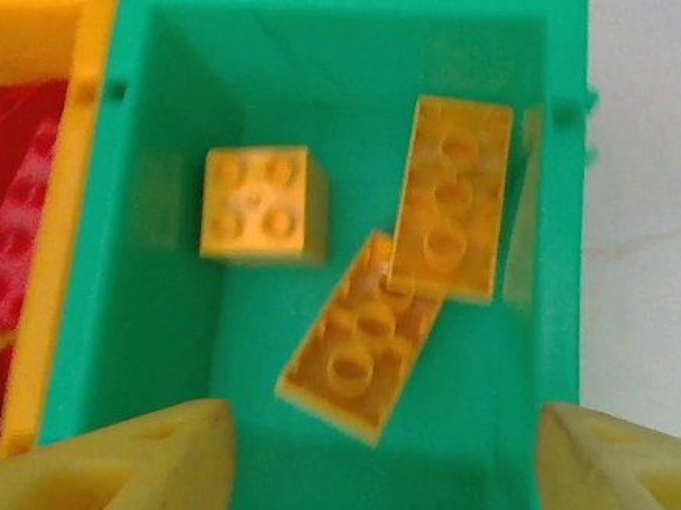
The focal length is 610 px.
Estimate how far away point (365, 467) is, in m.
0.203
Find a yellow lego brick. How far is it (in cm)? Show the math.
Location: (346, 375)
Opposite edges: (322, 310), (414, 359)
Span in pixels = √((414 - 322)² + (359 - 310)²) = 104 px
True span ≈ 3.1 cm
Distance from the camera = focal length · true span / span in pixels = 610 · 3.1 / 104 = 18.2 cm
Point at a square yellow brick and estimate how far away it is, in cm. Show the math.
Location: (264, 192)
Opposite edges: (263, 259), (267, 147)
Span in pixels = √((267 - 263)² + (259 - 147)²) = 112 px
True span ≈ 3.4 cm
Distance from the camera = focal length · true span / span in pixels = 610 · 3.4 / 112 = 18.5 cm
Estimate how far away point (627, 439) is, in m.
0.078
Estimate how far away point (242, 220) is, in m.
0.183
